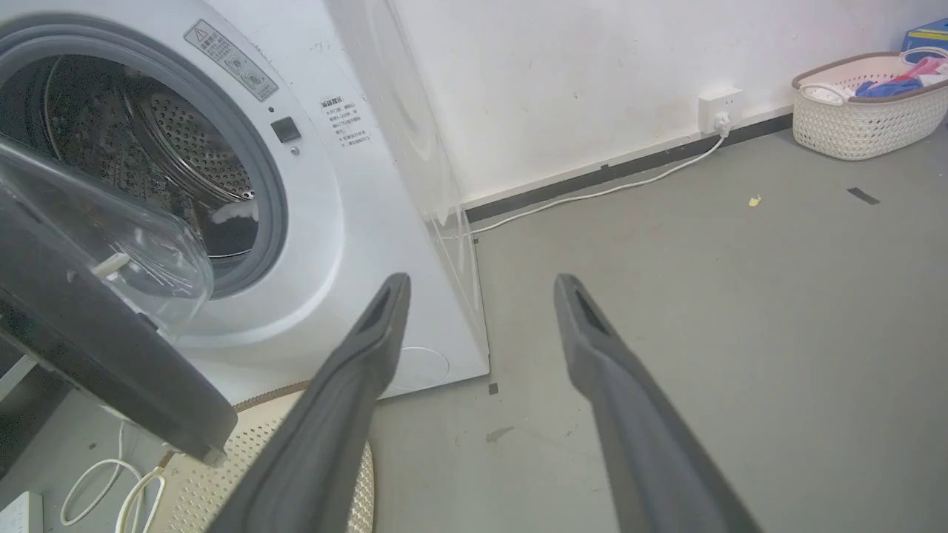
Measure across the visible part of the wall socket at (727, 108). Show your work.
Physical span ≈ 10.7 cm
Opposite edges: (699, 114), (744, 106)
Span in the image = √((744 − 699)² + (114 − 106)²) = 46 px
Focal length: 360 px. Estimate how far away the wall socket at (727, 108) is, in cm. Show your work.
Distance = focal length × physical span ÷ span in the image = 360 × 10.7 ÷ 46 = 83.7 cm
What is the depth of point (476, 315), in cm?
63.2
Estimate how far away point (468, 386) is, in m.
0.651
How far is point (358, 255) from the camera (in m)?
0.448
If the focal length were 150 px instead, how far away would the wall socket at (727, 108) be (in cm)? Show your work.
Distance = focal length × physical span ÷ span in the image = 150 × 10.7 ÷ 46 = 34.9 cm
